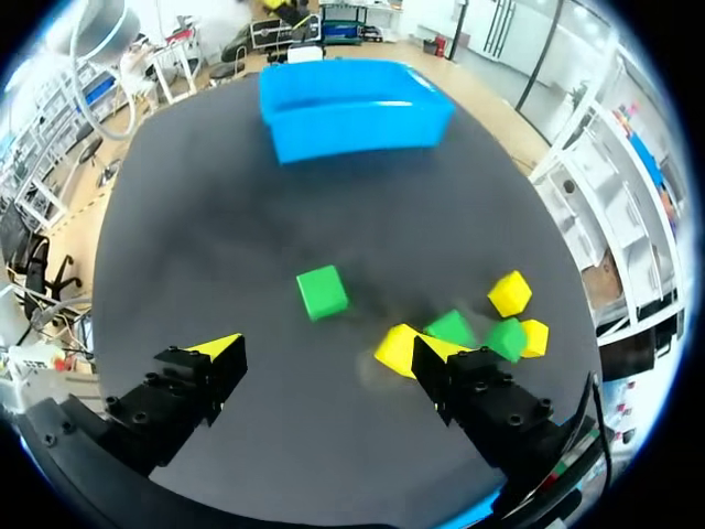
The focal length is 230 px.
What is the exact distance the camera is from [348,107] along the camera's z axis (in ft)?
0.657

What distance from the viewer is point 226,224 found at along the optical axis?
217mm

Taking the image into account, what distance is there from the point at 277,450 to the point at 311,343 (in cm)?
10.2

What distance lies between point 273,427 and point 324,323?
0.329 ft

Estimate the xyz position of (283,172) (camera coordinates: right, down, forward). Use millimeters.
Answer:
(-62, -96, 245)

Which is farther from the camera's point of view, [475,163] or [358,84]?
[358,84]

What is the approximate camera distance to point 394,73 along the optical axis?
0.966 feet

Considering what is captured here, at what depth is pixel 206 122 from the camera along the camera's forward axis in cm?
29.5

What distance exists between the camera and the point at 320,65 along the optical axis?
267 millimetres

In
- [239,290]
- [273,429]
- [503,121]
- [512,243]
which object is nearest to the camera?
[273,429]

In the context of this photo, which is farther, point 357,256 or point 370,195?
point 370,195

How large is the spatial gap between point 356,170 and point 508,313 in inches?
8.80

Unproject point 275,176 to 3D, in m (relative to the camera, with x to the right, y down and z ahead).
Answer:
(-0.071, -0.090, 0.243)

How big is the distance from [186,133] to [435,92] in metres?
0.386

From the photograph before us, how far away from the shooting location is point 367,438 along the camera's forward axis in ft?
0.473

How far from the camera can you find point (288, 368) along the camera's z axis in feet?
0.549

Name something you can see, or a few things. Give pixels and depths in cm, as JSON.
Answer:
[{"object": "green cube", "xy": [321, 293], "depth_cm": 16.5}, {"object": "black table", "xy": [221, 222], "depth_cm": 21.8}]

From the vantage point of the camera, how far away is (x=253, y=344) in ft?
0.570
